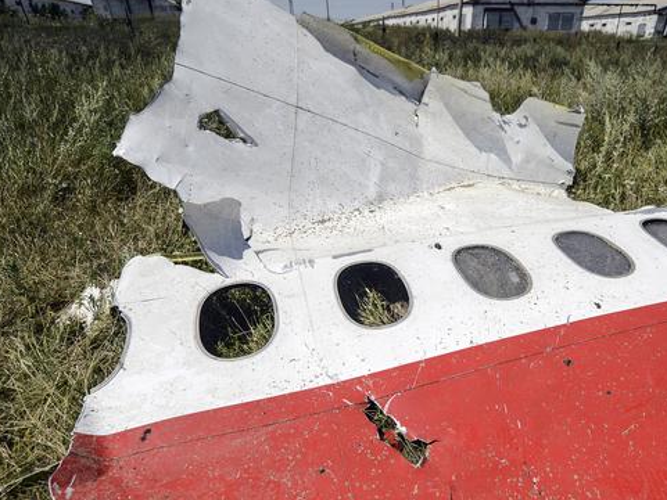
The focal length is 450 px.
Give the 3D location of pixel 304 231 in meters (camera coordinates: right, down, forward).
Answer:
(-0.15, -0.09, 2.39)

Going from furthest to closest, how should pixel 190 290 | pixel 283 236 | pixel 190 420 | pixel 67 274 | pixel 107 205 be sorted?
pixel 107 205, pixel 67 274, pixel 283 236, pixel 190 290, pixel 190 420

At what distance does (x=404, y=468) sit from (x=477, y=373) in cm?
43

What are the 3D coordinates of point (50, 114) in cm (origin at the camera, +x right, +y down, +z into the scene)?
(-287, -136, 465)

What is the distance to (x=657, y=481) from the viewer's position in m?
1.43

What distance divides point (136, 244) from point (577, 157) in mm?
4193

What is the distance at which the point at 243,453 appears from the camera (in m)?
1.41

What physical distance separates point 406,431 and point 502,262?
35.5 inches

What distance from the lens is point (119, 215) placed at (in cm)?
347

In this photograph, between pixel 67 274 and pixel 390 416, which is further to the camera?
pixel 67 274

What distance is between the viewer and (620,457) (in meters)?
1.46

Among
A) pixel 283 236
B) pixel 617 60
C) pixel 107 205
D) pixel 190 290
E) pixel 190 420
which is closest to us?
pixel 190 420

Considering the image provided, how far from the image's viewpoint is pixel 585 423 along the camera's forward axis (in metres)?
1.51

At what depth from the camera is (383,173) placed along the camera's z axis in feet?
8.97

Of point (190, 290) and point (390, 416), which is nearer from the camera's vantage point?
point (390, 416)

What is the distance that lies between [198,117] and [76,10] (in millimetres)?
52178

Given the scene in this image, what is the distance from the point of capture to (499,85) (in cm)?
673

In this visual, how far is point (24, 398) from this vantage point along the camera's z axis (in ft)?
6.36

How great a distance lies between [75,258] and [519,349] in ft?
8.87

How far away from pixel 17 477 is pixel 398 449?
1.46 metres

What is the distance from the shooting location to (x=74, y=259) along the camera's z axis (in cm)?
291

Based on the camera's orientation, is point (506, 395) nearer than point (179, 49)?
Yes

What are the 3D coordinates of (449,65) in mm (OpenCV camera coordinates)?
(2160, -3393, 8738)
